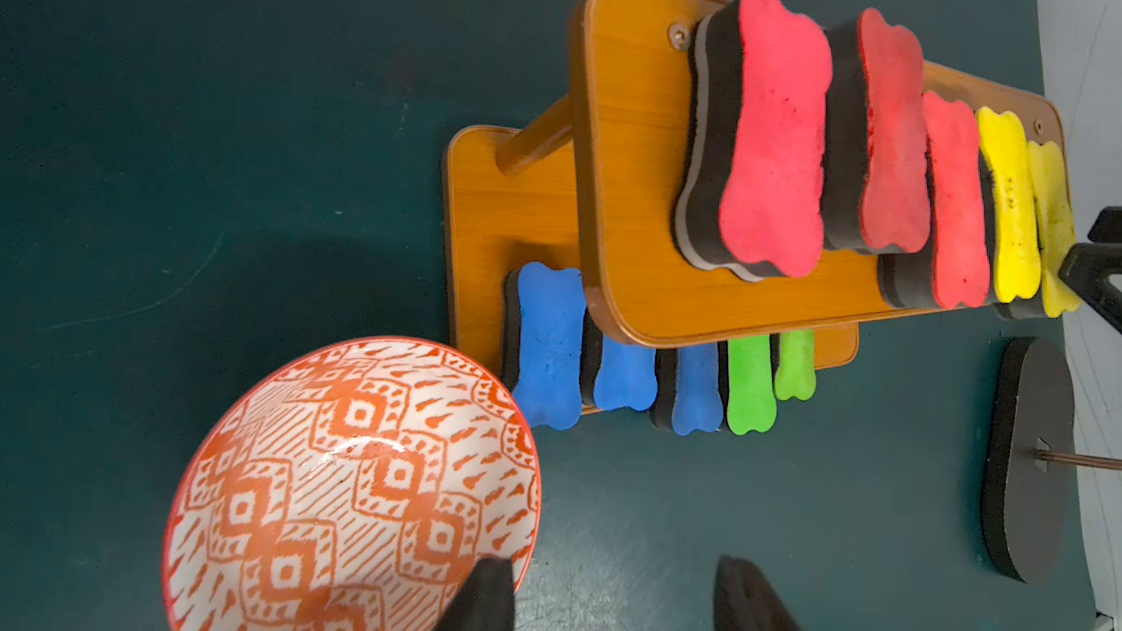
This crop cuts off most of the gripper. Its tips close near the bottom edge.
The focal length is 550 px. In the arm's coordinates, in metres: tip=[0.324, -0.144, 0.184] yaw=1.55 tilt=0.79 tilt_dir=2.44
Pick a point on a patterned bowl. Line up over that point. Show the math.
Patterned bowl: at (361, 476)
Spot straight below the gripper: (413, 454)
Error right in the picture: about -0.019 m
Error up in the picture: about -0.006 m
Picture right, in the arm's axes = (cos(yaw), sin(yaw)) = (cos(1.55), sin(1.55)) = (0.021, 1.000)
Picture up, in the arm's axes = (-sin(yaw), cos(yaw)) = (-1.000, 0.021)
Move = error right * picture right + error up * picture up = -0.019 * (0.021, 1.000) + (-0.006) * (-1.000, 0.021) = (0.006, -0.019) m
Target = tip + move = (0.324, -0.144) + (0.006, -0.019) = (0.330, -0.163) m
Length of the move = sqrt(0.006^2 + (-0.019)^2) = 0.01992 m
Lined up before the move (within 0.02 m)? 0.01992 < 0.02, so yes
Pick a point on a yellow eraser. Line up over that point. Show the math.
Yellow eraser: at (1017, 259)
Spot straight below the gripper: (413, 454)
Error right in the picture: about 0.183 m
Error up in the picture: about 0.071 m
Picture right, in the arm's axes = (cos(yaw), sin(yaw)) = (cos(1.55), sin(1.55)) = (0.021, 1.000)
Picture up, in the arm's axes = (-sin(yaw), cos(yaw)) = (-1.000, 0.021)
Move = error right * picture right + error up * picture up = 0.183 * (0.021, 1.000) + 0.071 * (-1.000, 0.021) = (-0.067, 0.184) m
Target = tip + move = (0.324, -0.144) + (-0.067, 0.184) = (0.257, 0.040) m
Length of the move = sqrt((-0.067)^2 + 0.184^2) = 0.196 m
Lined up before the move (within 0.02 m)? 0.196 >= 0.02, so no
